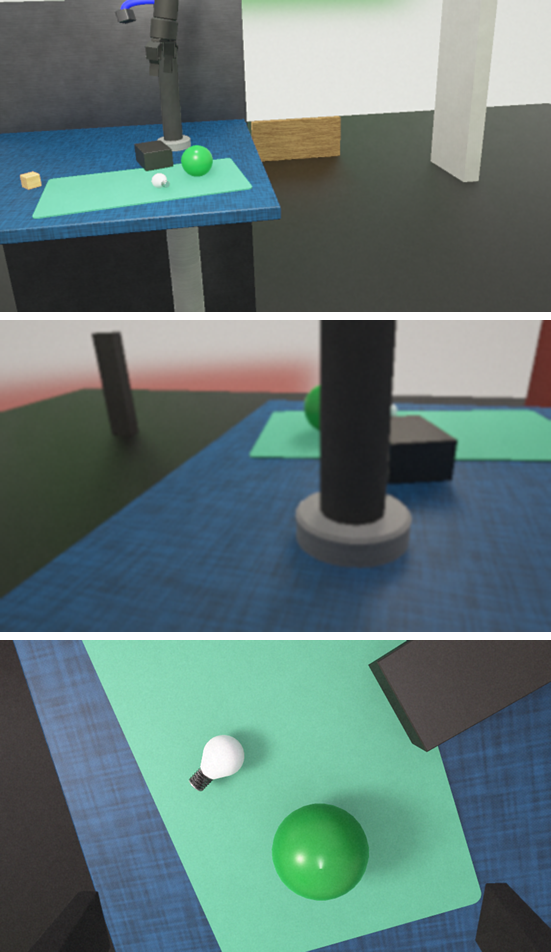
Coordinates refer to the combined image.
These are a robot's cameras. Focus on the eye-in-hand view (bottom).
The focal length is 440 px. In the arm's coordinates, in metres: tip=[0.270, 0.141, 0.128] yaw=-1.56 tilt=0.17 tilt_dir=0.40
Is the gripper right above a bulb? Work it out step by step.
Bulb: at (218, 761)
Going straight down, the gripper lands at: (304, 764)
Gap right in the picture ~ -0.060 m
Gap up in the picture ~ 0.009 m
Picture right, in the arm's axes = (cos(yaw), sin(yaw)) = (cos(-1.56), sin(-1.56)) = (0.011, -1.000)
Picture up, in the arm's axes = (-sin(yaw), cos(yaw)) = (1.000, 0.011)
Move = gap right * picture right + gap up * picture up = -0.060 * (0.011, -1.000) + 0.009 * (1.000, 0.011) = (0.008, 0.060) m
New position = tip + move = (0.270, 0.141) + (0.008, 0.060) = (0.278, 0.201) m
Distance to move = sqrt(0.008**2 + 0.060**2) = 0.061 m
Lined up (within 0.02 m)? 0.061 >= 0.02, so no
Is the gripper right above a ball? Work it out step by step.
Ball: at (320, 852)
Going straight down, the gripper lands at: (304, 764)
Gap right in the picture ~ 0.011 m
Gap up in the picture ~ -0.045 m
Picture right, in the arm's axes = (cos(yaw), sin(yaw)) = (cos(-1.56), sin(-1.56)) = (0.011, -1.000)
Picture up, in the arm's axes = (-sin(yaw), cos(yaw)) = (1.000, 0.011)
Move = gap right * picture right + gap up * picture up = 0.011 * (0.011, -1.000) + (-0.045) * (1.000, 0.011) = (-0.045, -0.011) m
New position = tip + move = (0.270, 0.141) + (-0.045, -0.011) = (0.225, 0.130) m
Distance to move = sqrt((-0.045)**2 + (-0.011)**2) = 0.046 m
Lined up (within 0.02 m)? 0.046 >= 0.02, so no
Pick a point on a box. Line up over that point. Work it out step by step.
Box: at (458, 682)
Going straight down, the gripper lands at: (304, 764)
Gap right in the picture ~ 0.096 m
Gap up in the picture ~ 0.057 m
Picture right, in the arm's axes = (cos(yaw), sin(yaw)) = (cos(-1.56), sin(-1.56)) = (0.011, -1.000)
Picture up, in the arm's axes = (-sin(yaw), cos(yaw)) = (1.000, 0.011)
Move = gap right * picture right + gap up * picture up = 0.096 * (0.011, -1.000) + 0.057 * (1.000, 0.011) = (0.058, -0.095) m
New position = tip + move = (0.270, 0.141) + (0.058, -0.095) = (0.328, 0.046) m
Distance to move = sqrt(0.058**2 + (-0.095)**2) = 0.111 m
Lined up before moving (within 0.02 m)? 0.111 >= 0.02, so no
